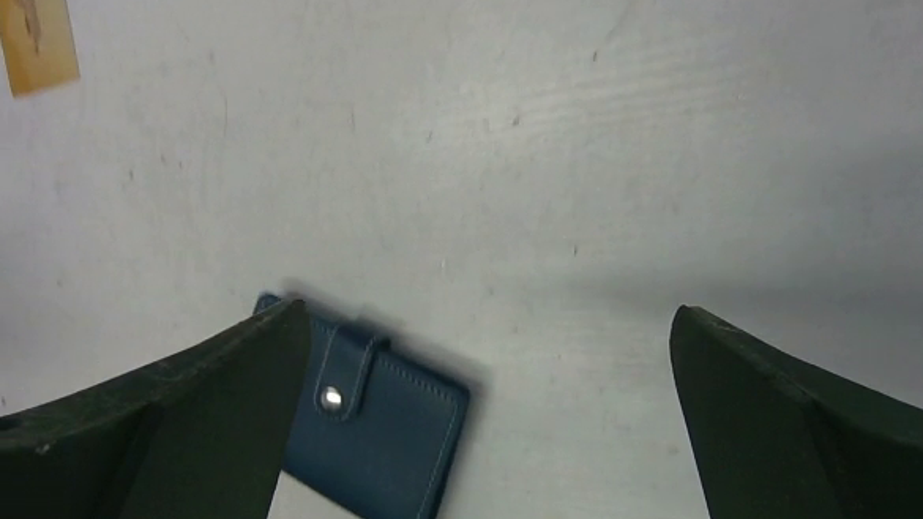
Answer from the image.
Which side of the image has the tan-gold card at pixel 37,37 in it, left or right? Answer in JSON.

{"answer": "left"}

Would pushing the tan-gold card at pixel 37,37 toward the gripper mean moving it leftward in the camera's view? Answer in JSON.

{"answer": "no"}

